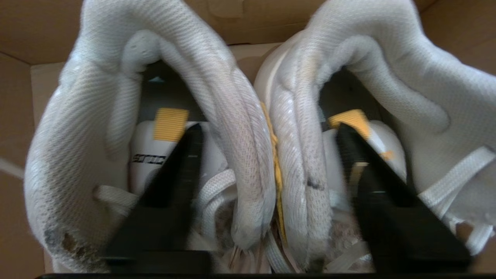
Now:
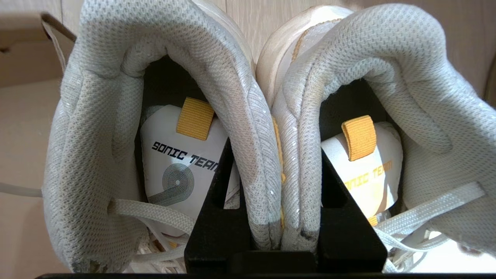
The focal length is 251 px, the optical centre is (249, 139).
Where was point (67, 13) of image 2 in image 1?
out of view
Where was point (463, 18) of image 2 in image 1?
out of view
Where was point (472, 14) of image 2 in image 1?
out of view
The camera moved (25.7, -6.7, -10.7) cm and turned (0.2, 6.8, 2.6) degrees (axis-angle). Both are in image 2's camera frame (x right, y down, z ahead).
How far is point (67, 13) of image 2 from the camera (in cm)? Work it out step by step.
Match in image 1: out of view, so can't triangulate
Depth by eye ≈ 31.7 cm
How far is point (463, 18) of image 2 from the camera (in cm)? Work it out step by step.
Match in image 1: out of view, so can't triangulate
Depth by eye ≈ 40.3 cm
